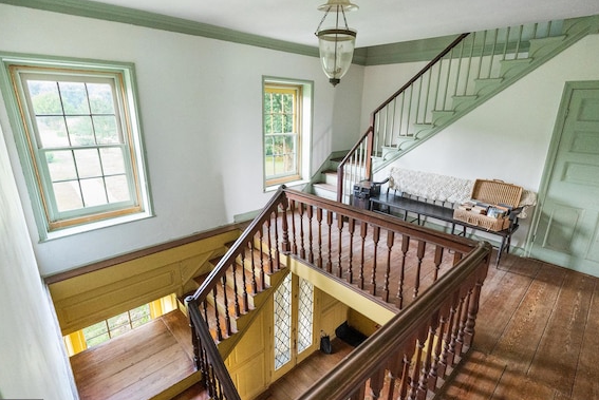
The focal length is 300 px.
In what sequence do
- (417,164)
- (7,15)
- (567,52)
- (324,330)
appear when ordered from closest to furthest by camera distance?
1. (7,15)
2. (567,52)
3. (417,164)
4. (324,330)

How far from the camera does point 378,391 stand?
3.30 ft

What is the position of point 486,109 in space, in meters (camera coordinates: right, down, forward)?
(2.18, -1.06, 3.39)

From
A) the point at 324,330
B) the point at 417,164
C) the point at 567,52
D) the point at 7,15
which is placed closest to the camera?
the point at 7,15

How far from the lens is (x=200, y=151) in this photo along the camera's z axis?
3641 millimetres

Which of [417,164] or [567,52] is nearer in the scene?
[567,52]

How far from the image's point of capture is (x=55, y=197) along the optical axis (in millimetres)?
2951

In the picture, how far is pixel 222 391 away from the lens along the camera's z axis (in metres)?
2.35

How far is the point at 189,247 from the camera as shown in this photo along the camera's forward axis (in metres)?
3.75

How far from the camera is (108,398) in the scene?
269 cm

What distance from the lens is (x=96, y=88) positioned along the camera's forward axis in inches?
116

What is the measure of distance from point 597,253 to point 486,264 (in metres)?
2.24

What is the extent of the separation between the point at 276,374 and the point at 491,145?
13.6 feet

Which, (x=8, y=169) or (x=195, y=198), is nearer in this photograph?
(x=8, y=169)

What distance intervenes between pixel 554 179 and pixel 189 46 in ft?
13.7

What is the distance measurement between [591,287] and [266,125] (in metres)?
4.12

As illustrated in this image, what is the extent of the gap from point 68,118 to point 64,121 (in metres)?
0.04

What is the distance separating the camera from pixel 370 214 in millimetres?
2282

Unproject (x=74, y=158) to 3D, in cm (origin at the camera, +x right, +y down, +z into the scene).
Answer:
(-218, -40, 297)

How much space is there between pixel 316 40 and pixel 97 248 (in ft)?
11.7

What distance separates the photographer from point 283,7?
256cm

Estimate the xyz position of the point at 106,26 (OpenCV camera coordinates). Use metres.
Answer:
(-1.77, -1.59, 2.78)

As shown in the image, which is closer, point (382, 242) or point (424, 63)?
point (382, 242)
